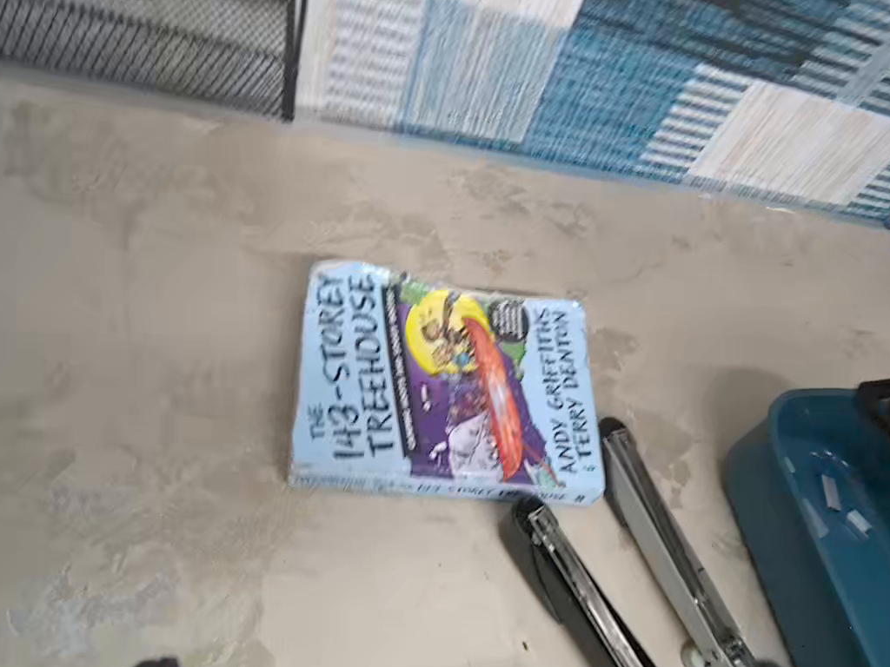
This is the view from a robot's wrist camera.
- approx. length of the book at <446, 386>: 7.6 inches.
- the book at <446, 386> breadth: 5.1 inches.
